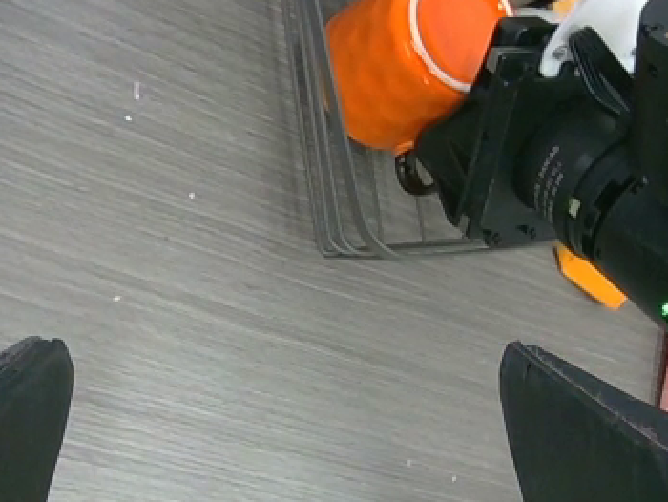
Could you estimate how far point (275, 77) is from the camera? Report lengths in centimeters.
Approximately 46.2 cm.
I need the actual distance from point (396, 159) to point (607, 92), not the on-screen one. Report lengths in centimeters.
~16.5 cm
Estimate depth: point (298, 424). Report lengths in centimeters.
Roughly 43.5 cm from the viewpoint.
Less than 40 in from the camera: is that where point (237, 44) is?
yes
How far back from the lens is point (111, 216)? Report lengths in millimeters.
Looks like 407 mm.
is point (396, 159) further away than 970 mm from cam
no
